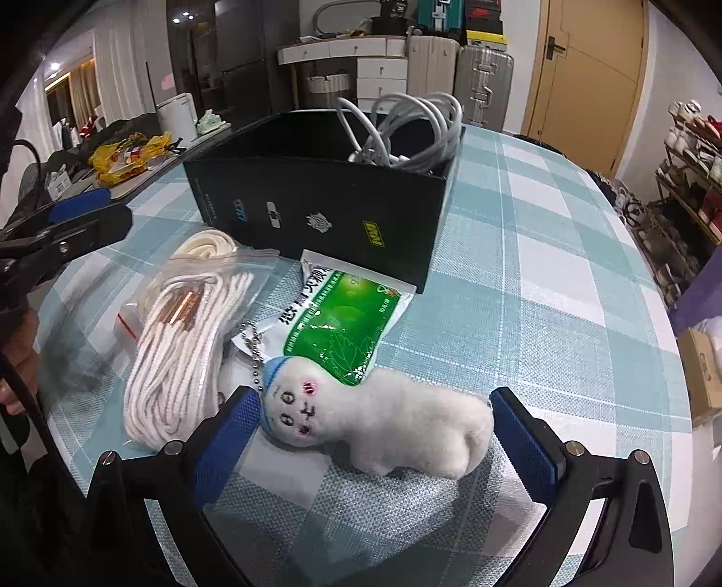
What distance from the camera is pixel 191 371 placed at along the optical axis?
0.324 ft

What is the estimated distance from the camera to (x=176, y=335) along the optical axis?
10.8cm

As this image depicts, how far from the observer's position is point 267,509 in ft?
0.294

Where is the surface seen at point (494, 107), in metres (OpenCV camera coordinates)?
(0.755, -1.285, 1.260)

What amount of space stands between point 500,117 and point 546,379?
6.163 ft

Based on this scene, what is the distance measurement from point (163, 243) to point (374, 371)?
9.41 inches

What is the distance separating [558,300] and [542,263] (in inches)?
1.49

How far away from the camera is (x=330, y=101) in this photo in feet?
5.145

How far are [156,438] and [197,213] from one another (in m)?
0.226

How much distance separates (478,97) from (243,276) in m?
1.859

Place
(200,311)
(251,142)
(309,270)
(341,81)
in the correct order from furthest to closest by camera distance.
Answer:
(341,81) > (251,142) > (309,270) > (200,311)

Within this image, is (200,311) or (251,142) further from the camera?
(251,142)

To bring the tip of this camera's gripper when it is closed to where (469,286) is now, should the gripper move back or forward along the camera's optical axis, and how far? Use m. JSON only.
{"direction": "forward", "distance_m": 0.039}

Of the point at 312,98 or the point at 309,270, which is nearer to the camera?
the point at 309,270

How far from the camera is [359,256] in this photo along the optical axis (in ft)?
0.515

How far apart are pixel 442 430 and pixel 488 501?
55mm

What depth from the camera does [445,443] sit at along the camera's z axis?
79mm

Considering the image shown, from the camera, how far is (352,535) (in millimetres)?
86

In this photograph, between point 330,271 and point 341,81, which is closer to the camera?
point 330,271

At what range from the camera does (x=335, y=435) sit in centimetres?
9.3

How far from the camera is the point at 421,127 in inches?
7.16

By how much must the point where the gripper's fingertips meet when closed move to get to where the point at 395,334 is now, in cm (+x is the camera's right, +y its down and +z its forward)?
(1.0, -2.5, 1.7)

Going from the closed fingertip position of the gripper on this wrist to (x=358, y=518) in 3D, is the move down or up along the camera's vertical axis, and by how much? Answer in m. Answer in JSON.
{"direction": "down", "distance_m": 0.048}

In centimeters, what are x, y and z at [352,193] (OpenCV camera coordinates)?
(-1.1, -5.8, 12.5)

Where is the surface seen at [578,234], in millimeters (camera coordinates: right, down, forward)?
(209, -80, 219)

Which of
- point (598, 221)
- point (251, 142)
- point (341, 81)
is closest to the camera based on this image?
point (251, 142)

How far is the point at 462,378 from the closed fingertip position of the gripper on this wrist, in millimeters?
43
